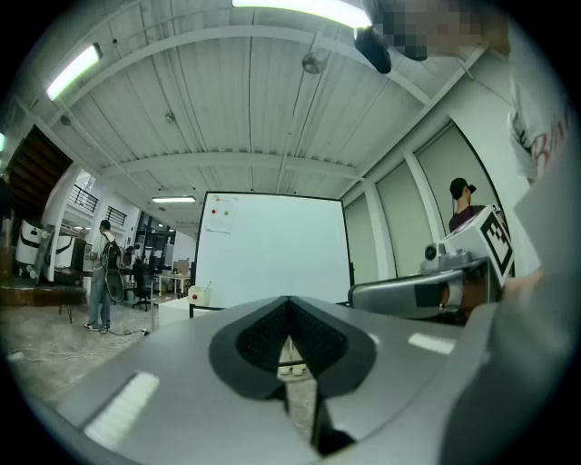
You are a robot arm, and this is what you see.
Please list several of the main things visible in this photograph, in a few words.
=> Gripper jaws, whiteboard, people, ceiling lights, office chair, cables
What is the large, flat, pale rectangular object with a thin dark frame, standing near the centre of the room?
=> A whiteboard
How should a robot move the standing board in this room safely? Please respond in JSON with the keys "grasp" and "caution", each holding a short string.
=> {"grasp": "Hold it by the edges of its frame.", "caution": "Keep it upright, move it slowly and avoid scratching its surface."}
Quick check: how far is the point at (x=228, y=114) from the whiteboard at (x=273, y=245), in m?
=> approximately 1.6 m
